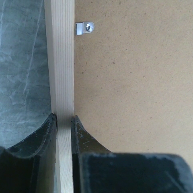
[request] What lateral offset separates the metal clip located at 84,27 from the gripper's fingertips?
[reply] 0.6 in to the right or so.
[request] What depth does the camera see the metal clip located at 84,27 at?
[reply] Approximately 4.7 in.
